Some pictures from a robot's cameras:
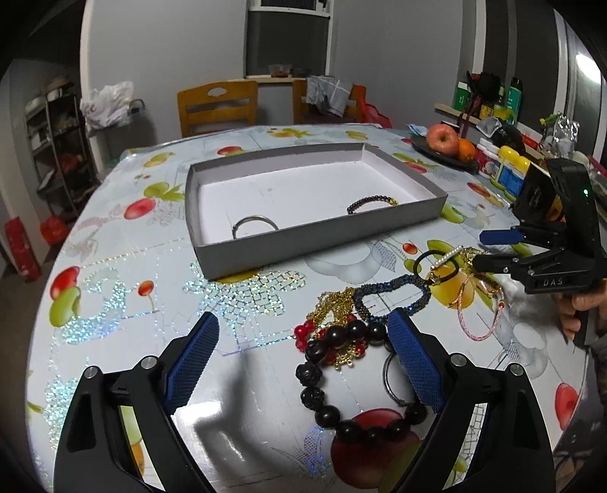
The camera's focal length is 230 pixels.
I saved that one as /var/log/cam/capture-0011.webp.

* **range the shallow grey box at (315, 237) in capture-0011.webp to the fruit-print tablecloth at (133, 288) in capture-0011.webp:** 172 mm
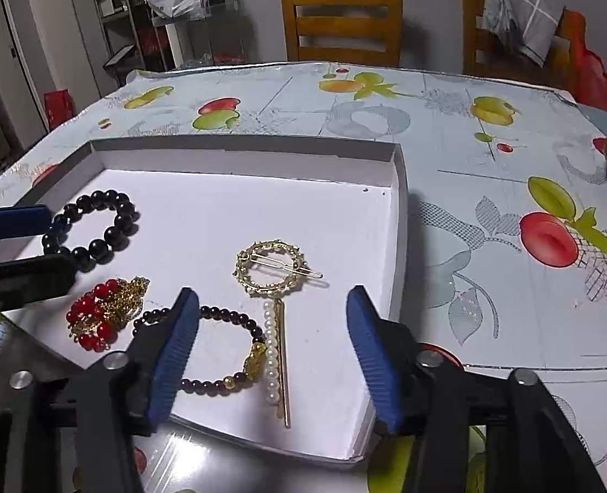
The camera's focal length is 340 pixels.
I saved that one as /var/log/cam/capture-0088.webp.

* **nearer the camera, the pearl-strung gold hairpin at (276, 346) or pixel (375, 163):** the pearl-strung gold hairpin at (276, 346)
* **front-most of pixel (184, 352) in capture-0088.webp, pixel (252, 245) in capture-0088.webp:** pixel (184, 352) in capture-0088.webp
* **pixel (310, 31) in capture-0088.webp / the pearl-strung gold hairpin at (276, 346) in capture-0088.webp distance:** 1106 mm
